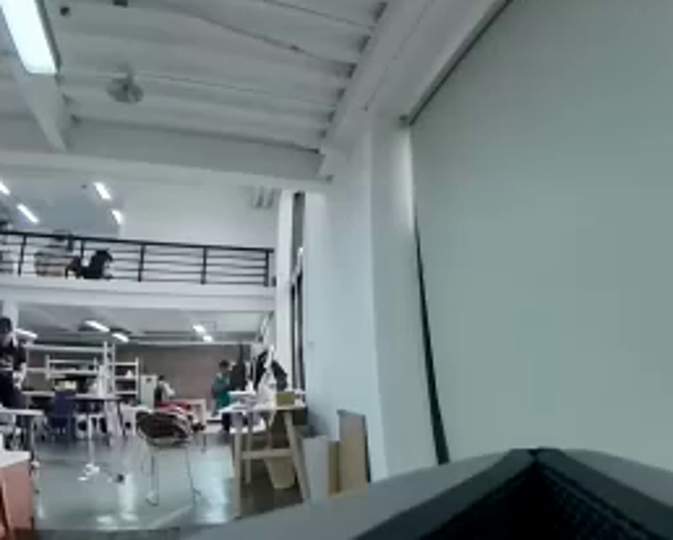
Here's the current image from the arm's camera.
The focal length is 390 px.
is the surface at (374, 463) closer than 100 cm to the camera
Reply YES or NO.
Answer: NO
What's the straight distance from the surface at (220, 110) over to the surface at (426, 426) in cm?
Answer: 232 cm or so.
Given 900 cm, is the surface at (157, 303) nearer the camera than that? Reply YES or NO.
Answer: YES
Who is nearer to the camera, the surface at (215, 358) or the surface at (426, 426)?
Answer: I'd say the surface at (426, 426).
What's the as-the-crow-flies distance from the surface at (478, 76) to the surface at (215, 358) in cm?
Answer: Close to 594 cm.
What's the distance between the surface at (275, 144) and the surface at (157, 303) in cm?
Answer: It comes to 391 cm.
